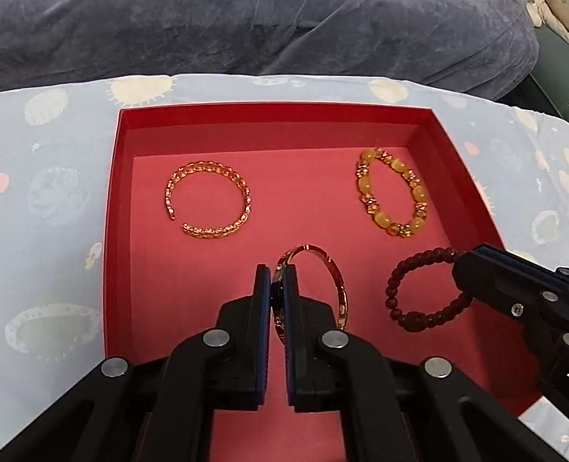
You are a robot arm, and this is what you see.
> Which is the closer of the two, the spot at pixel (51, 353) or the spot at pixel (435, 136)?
The spot at pixel (51, 353).
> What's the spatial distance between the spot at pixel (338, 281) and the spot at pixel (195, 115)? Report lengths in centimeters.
14.3 cm.
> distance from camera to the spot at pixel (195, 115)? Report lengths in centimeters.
20.4 cm.
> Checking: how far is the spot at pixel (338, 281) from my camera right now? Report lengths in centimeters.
21.0 cm.
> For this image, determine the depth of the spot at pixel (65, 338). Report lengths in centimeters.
16.1 cm.
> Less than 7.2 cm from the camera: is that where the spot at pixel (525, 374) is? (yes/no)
No.
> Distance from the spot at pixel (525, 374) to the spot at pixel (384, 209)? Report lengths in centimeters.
16.9 cm.
